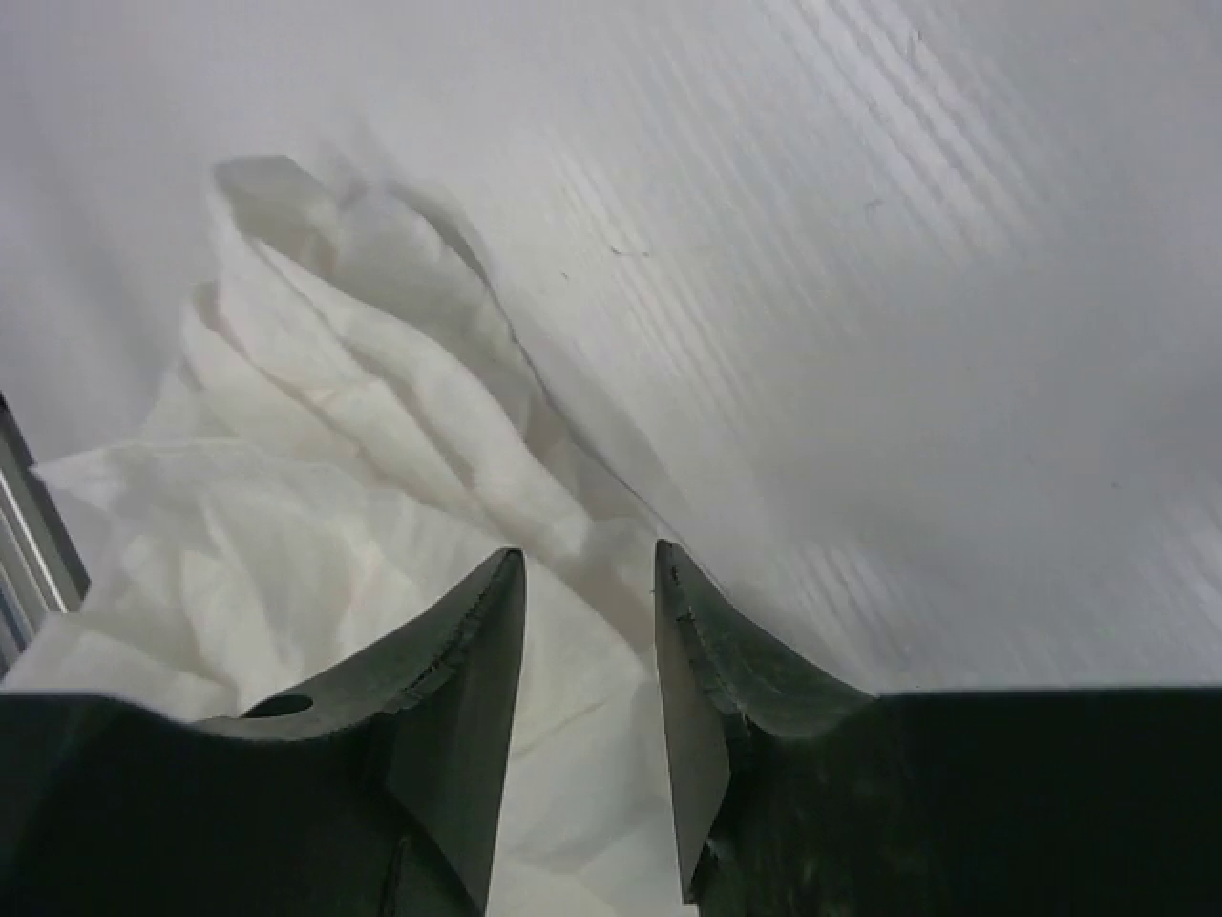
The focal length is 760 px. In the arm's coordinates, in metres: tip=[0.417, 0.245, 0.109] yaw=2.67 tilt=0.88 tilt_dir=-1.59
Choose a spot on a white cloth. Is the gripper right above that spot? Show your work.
White cloth: at (354, 434)
Going straight down, the gripper lands at: (712, 508)
Offset right in the image: about -0.071 m
Offset up in the image: about 0.023 m
Image right, in the arm's axes = (cos(yaw), sin(yaw)) = (cos(2.67), sin(2.67)) = (-0.891, 0.454)
Image up, in the arm's axes = (-sin(yaw), cos(yaw)) = (-0.454, -0.891)
Move = offset right * image right + offset up * image up = -0.071 * (-0.891, 0.454) + 0.023 * (-0.454, -0.891) = (0.053, -0.053) m
New position = tip + move = (0.417, 0.245) + (0.053, -0.053) = (0.470, 0.192) m
Length of the move = sqrt(0.053^2 + (-0.053)^2) = 0.075 m
Lined up (within 0.02 m)? 0.075 >= 0.02, so no
